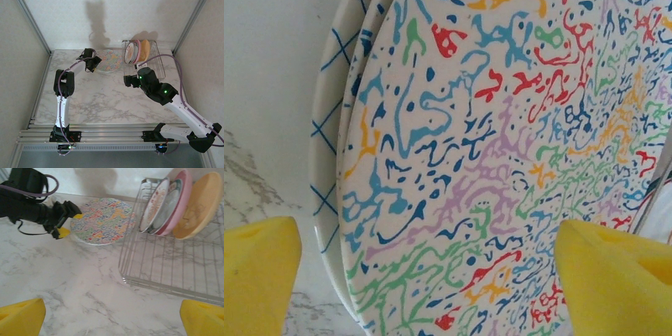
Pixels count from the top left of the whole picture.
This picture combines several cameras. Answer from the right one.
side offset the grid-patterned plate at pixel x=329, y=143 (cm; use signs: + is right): -3
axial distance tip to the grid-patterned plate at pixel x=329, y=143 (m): 0.01
